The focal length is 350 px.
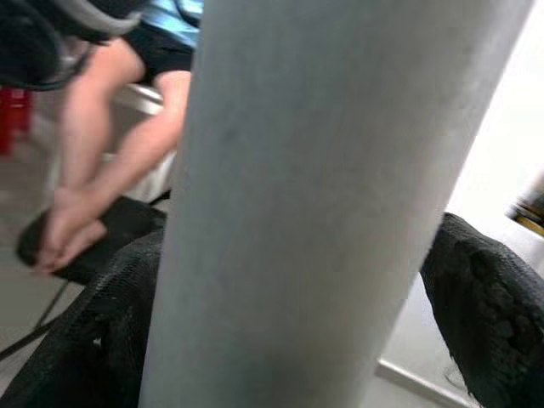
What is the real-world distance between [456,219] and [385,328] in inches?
1.54

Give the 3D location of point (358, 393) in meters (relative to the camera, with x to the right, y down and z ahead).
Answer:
(0.015, 0.035, 0.062)

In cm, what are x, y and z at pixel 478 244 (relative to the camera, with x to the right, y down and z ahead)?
(4.2, 1.0, 7.0)

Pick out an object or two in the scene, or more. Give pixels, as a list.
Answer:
- leg (315, 212)

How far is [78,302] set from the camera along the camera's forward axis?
0.07 meters

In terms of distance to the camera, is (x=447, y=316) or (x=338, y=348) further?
(x=447, y=316)

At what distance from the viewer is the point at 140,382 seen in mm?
65

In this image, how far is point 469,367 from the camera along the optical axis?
0.07 m

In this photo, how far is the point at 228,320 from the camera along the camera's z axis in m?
0.05

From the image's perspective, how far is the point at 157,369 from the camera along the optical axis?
58 mm

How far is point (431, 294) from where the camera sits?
81 millimetres

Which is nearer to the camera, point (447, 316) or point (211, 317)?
point (211, 317)

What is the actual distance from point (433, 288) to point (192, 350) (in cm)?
5.6

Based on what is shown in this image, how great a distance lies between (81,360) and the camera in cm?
6.0

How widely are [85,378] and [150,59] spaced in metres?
1.03

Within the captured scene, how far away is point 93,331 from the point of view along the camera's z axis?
6.1cm
